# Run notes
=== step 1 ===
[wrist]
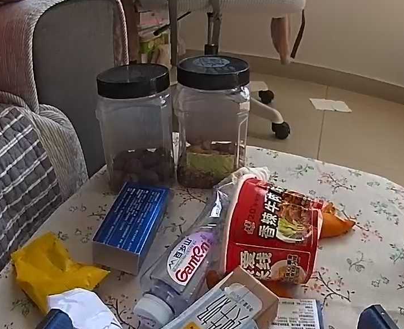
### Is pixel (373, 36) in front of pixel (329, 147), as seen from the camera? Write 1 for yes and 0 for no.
0

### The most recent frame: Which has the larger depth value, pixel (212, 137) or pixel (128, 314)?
Pixel (212, 137) is the farther one.

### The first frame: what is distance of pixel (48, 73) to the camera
Maybe 17 inches.

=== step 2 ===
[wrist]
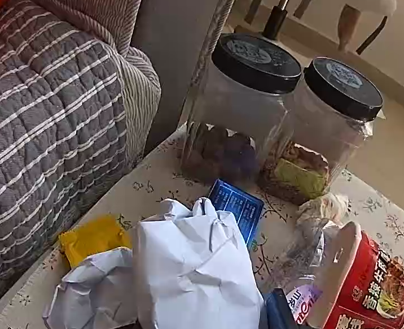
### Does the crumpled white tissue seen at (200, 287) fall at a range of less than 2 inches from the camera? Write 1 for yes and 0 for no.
0

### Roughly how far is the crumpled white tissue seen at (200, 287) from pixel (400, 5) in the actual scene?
My estimate is 68 inches.

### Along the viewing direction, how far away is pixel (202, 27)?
It's roughly 18 inches from the lens.

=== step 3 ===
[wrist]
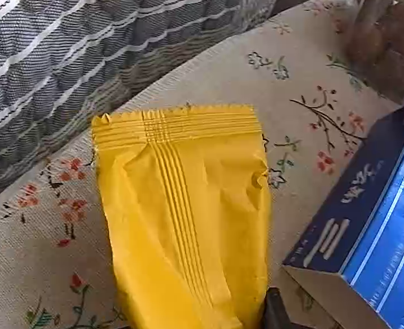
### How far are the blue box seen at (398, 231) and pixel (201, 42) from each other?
Best guess: 5 inches.

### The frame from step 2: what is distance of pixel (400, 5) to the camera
Its depth is about 52 inches.

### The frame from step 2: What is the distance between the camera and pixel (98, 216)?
I'd say 13 inches.

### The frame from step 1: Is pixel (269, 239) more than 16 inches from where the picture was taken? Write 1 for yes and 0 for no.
0

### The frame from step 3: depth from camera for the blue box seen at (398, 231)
About 4 inches.

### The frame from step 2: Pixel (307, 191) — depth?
I'd estimate 16 inches.

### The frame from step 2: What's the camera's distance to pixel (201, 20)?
It's about 17 inches away.

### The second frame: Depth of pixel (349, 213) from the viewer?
Estimated at 17 inches.

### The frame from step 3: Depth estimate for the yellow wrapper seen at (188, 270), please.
Roughly 4 inches.

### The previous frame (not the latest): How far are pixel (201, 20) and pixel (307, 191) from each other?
Somewhere around 10 inches.

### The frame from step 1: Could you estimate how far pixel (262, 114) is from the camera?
Somewhere near 46 inches.

